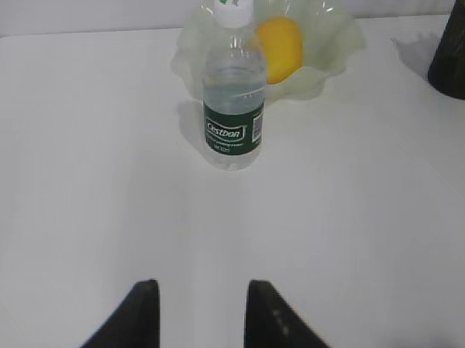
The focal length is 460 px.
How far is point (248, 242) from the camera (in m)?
0.416
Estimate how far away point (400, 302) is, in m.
0.371
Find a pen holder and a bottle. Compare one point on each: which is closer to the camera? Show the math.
Pen holder: pixel (458, 69), depth ≈ 51.1 cm
Bottle: pixel (235, 75), depth ≈ 39.7 cm
Depths: 39.7 < 51.1
Answer: bottle
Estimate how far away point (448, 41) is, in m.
0.511
